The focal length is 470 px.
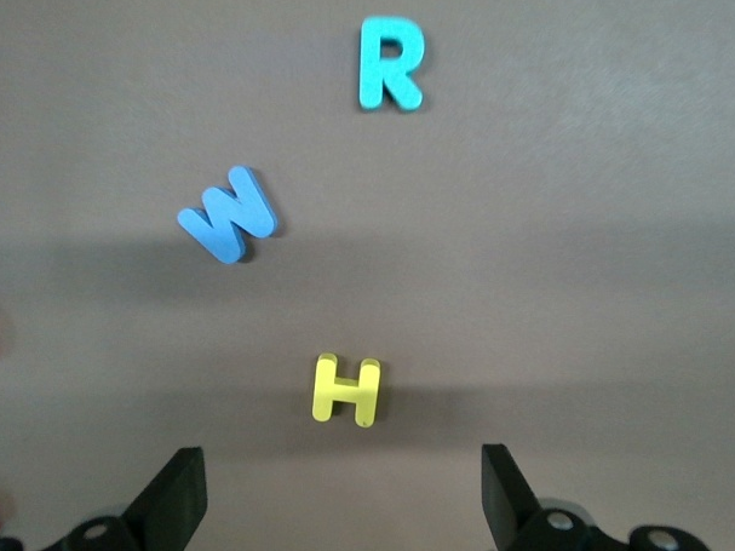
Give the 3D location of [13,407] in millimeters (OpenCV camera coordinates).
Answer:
(-181, 67, 239)

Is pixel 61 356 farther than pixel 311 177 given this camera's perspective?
Yes

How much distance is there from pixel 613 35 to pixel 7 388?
0.324 meters

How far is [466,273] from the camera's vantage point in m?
0.209

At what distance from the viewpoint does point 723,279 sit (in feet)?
0.660

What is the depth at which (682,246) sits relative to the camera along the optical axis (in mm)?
200

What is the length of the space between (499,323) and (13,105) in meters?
0.237

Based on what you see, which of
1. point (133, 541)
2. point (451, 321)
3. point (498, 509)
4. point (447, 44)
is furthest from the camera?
point (451, 321)

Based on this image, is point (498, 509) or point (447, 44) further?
point (447, 44)

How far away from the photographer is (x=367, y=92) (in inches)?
7.47

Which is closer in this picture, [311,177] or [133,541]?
[133,541]

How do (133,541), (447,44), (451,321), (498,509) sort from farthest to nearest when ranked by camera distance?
1. (451,321)
2. (447,44)
3. (498,509)
4. (133,541)

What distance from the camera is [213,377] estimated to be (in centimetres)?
22.8

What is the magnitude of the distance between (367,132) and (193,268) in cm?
10.1

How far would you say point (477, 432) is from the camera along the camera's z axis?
223 millimetres

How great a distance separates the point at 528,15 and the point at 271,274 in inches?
6.03

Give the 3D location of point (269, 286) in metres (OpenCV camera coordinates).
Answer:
(-0.045, 0.005, 0.217)

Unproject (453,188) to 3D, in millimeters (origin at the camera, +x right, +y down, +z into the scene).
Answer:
(37, -38, 202)

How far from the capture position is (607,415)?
0.217 m

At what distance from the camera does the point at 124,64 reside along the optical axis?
0.203 metres

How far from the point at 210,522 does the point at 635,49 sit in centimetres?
29.9

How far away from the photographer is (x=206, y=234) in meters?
0.207

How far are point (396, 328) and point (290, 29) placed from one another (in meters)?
0.136
